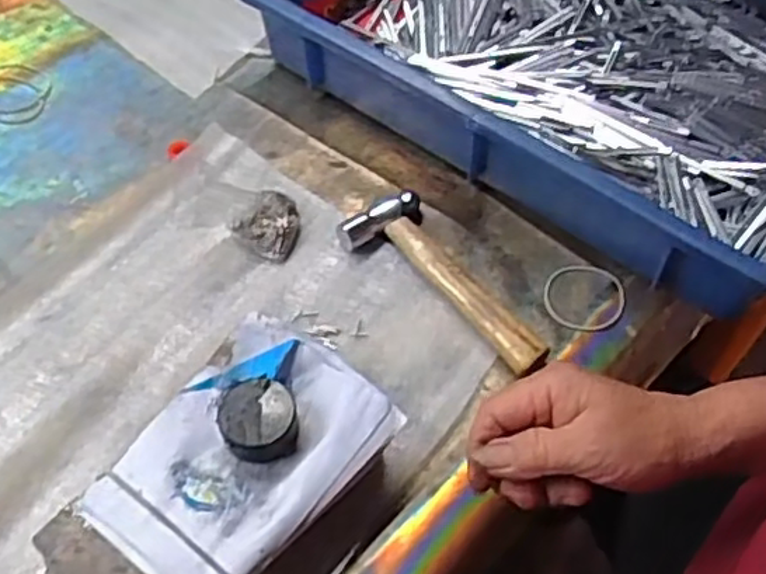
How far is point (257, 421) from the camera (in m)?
0.407
